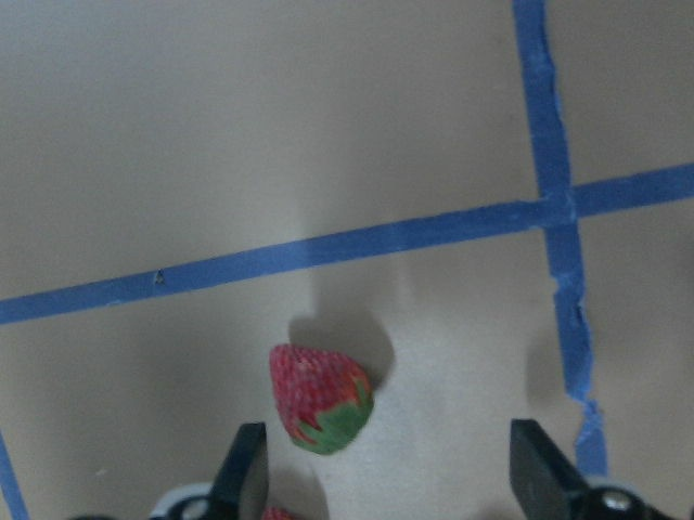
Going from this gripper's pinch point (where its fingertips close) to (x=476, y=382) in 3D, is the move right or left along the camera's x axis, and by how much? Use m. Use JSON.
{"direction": "right", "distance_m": 0.030}

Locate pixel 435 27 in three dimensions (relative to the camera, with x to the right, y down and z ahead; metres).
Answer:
(0.026, -0.070, 0.150)

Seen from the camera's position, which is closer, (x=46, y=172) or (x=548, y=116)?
(x=548, y=116)

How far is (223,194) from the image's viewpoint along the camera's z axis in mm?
174

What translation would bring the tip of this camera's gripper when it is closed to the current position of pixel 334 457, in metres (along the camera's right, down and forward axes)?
(-0.017, 0.014, 0.023)

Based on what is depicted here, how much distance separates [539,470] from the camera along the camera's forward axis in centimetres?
12.6

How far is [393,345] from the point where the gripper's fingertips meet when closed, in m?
0.031

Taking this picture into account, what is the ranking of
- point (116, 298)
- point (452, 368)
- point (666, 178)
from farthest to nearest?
point (116, 298) → point (452, 368) → point (666, 178)

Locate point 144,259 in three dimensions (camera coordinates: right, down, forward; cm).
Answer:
(-7.5, -0.1, 18.5)

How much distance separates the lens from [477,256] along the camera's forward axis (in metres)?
0.159

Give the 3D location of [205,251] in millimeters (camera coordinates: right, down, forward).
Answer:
(-51, -4, 179)

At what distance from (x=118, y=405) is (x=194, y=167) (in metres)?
0.101

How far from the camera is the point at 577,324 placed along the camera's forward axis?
0.514 feet

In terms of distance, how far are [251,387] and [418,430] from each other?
6.2 centimetres

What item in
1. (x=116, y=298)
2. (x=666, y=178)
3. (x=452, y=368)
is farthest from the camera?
(x=116, y=298)

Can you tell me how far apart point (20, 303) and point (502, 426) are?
190mm

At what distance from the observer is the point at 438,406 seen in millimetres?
171

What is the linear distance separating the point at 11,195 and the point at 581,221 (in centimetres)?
20.4

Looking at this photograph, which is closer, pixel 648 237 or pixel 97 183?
pixel 648 237

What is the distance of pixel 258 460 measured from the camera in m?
0.139

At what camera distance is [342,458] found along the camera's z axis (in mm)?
183

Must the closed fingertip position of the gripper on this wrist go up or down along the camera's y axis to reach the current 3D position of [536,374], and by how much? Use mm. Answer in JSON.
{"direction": "up", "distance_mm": 22}

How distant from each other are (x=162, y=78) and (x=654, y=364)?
0.603 feet

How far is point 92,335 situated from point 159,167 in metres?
0.073

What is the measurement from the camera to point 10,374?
209 mm

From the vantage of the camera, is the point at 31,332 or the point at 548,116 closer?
the point at 548,116

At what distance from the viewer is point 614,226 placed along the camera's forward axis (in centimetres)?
14.9
